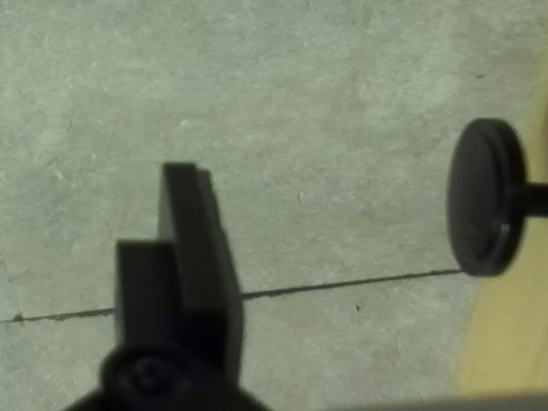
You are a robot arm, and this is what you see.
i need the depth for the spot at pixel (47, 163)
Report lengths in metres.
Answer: 0.310 m from the camera.
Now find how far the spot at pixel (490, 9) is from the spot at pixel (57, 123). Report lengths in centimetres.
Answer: I get 13.7 cm.
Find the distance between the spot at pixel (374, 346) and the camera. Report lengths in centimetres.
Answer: It's 37.4 cm away.
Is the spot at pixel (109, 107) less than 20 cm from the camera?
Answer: no
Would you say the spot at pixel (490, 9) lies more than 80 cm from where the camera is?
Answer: no
